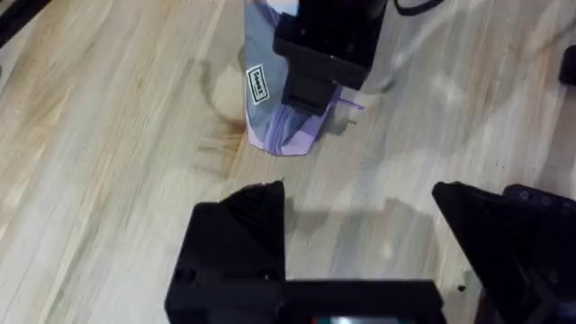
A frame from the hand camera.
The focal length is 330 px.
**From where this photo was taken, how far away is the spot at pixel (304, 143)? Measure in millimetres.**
Depth: 352 millimetres.

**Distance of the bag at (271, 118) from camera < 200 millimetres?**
No

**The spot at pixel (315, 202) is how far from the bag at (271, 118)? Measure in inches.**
About 4.2 inches, straight-line.

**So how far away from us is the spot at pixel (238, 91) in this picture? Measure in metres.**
The spot at pixel (238, 91) sits about 0.393 metres away.

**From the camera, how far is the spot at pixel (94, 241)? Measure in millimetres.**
372 millimetres, roughly.

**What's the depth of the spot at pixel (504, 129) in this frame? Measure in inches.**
14.1 inches, roughly.

